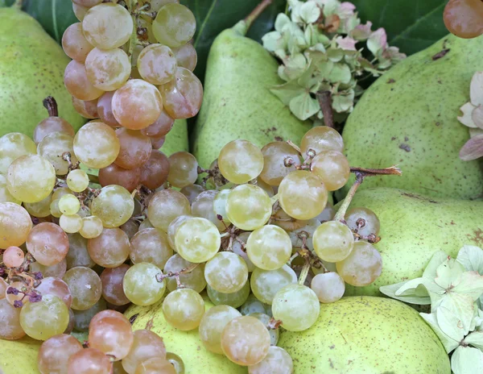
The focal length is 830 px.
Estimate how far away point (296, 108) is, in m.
0.441
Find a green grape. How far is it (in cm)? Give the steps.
Location: (302, 194)
Edge pixels: (286, 176), (319, 214)
Apparent span = √((319 - 286)² + (214 - 176)²) = 50 px
Actual span ≈ 1.8 cm
Depth = focal length × actual span / apparent span = 830 × 1.8 / 50 = 29.9 cm
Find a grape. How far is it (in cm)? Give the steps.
Location: (111, 334)
Edge pixels: (96, 314), (126, 355)
Apparent span = √((126 - 96)² + (355 - 314)²) = 51 px
Actual span ≈ 1.7 cm
Depth = focal length × actual span / apparent span = 830 × 1.7 / 51 = 27.7 cm
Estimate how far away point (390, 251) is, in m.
0.336
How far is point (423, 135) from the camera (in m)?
0.404
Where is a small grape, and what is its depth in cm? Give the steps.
Location: (183, 309)
Edge pixels: (173, 291), (195, 328)
Apparent span = √((195 - 173)² + (328 - 291)²) = 43 px
Actual span ≈ 1.5 cm
Depth = focal length × actual span / apparent span = 830 × 1.5 / 43 = 29.0 cm
